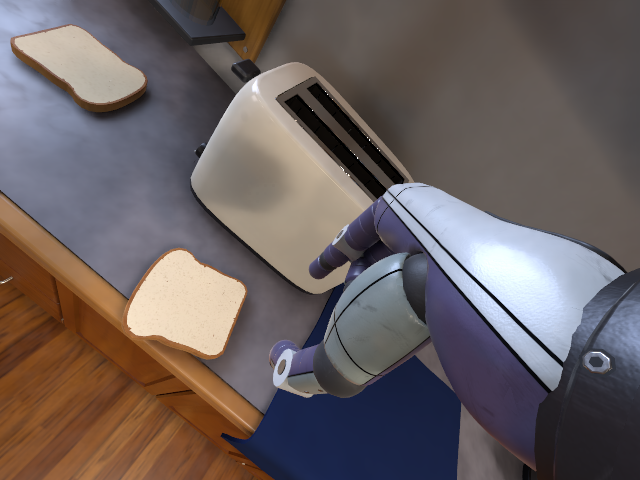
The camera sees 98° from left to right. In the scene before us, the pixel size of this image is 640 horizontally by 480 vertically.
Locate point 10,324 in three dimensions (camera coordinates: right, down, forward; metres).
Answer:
(-0.950, 0.259, 0.857)

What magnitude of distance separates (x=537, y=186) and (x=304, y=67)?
0.37 meters

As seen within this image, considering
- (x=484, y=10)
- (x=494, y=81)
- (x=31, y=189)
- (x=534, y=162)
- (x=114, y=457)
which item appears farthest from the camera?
(x=114, y=457)

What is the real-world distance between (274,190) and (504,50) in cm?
33.0

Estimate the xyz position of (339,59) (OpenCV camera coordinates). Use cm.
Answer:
(3.0, -27.6, 42.6)

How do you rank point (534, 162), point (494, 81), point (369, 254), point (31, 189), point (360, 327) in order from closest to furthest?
point (360, 327) < point (369, 254) < point (31, 189) < point (494, 81) < point (534, 162)

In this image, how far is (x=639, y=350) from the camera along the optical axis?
0.04 m

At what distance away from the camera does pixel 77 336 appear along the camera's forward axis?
0.94m

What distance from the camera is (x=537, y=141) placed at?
1.247 ft

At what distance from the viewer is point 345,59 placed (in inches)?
16.64

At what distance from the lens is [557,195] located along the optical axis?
406 mm

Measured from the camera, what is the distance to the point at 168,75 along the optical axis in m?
0.46

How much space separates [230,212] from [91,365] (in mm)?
965

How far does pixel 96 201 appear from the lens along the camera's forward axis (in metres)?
0.32

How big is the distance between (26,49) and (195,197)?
0.809 feet

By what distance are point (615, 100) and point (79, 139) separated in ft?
2.08

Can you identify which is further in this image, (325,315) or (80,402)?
(80,402)

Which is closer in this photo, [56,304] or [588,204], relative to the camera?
[588,204]

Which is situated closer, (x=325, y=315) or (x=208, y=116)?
(x=325, y=315)

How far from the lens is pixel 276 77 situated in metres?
0.30

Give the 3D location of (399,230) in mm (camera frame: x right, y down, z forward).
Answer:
(28, -3, 100)

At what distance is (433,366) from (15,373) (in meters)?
1.16

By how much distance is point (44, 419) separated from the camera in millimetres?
819
